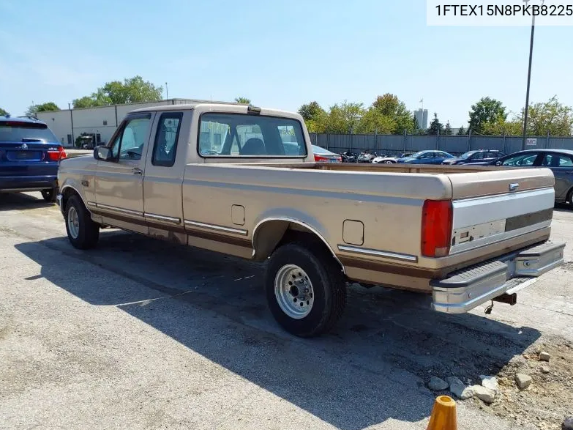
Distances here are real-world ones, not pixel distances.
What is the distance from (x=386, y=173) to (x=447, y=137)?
33228 mm

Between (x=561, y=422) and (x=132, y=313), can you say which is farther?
(x=132, y=313)

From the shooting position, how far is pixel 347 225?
12.1ft

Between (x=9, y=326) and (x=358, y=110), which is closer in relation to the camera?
(x=9, y=326)

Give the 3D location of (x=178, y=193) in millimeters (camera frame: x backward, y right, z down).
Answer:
(-5286, -1192, -242)

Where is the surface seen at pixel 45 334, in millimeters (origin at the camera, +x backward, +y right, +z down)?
(-4272, -2152, 1063)

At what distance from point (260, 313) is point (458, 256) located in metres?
2.18

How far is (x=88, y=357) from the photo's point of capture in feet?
12.6

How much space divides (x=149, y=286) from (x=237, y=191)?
75.9 inches

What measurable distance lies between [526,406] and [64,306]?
169 inches

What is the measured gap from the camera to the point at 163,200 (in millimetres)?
5513

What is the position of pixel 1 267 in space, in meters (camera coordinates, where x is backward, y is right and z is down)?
(-6.44, -3.83, 0.71)

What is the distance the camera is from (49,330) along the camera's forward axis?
435 cm

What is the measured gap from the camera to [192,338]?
13.8ft

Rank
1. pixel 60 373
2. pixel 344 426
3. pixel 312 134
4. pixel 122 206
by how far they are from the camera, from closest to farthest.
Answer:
pixel 344 426 < pixel 60 373 < pixel 122 206 < pixel 312 134

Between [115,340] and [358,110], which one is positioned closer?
[115,340]

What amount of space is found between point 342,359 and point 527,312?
2.37m

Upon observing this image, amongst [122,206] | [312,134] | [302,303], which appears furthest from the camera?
[312,134]

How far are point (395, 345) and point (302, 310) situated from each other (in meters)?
0.86

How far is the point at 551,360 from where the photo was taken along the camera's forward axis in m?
3.87

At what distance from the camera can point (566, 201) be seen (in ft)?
40.8

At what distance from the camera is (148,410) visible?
3.11 m

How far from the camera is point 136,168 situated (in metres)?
5.86
